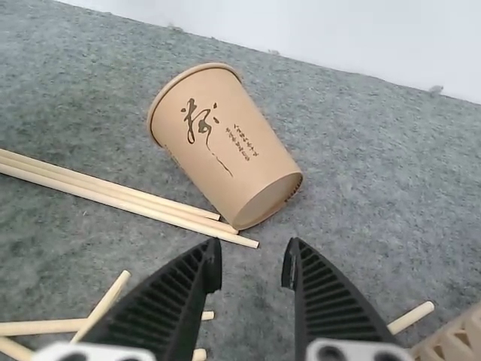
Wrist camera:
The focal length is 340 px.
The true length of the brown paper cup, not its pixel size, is 104mm.
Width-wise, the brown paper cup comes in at 59mm.
